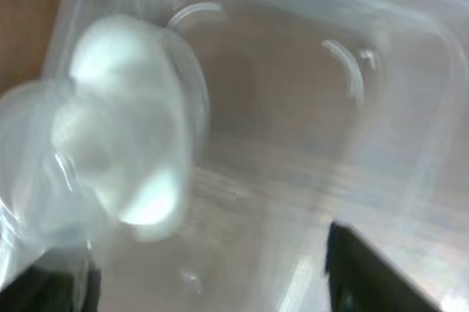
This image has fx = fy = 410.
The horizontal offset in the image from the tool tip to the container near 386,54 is 9.6 centimetres right.
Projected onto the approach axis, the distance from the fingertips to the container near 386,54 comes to 12.3 centimetres.
